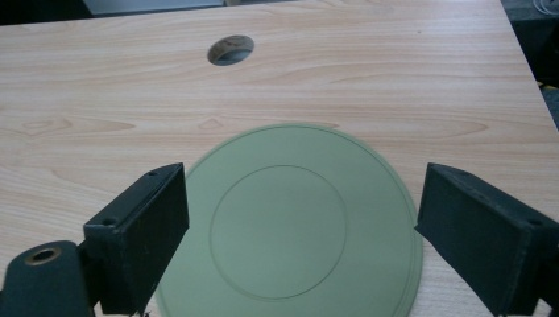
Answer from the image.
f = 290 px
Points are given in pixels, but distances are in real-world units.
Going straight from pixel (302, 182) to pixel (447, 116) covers 11.3 cm.
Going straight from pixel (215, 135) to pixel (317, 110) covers 8.3 cm.
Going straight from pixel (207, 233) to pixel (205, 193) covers 2.8 cm.
